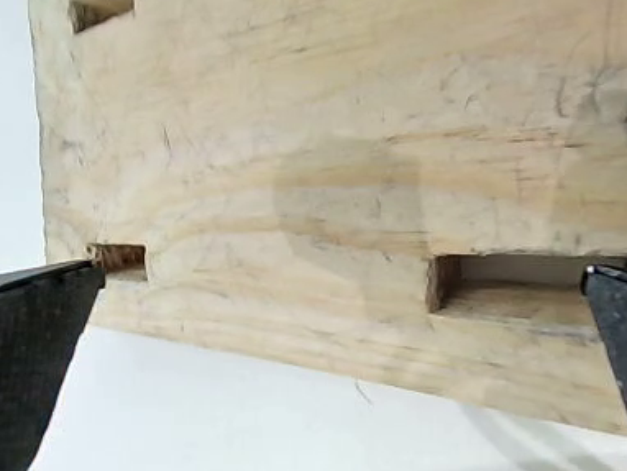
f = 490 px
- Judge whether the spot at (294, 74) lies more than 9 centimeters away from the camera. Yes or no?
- Yes
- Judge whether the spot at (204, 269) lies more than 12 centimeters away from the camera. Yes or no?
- Yes
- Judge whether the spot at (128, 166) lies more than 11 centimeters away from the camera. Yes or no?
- Yes
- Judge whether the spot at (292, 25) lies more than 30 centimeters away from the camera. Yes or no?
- No
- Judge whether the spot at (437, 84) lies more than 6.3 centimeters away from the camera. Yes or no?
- Yes
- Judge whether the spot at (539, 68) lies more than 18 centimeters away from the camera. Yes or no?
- No
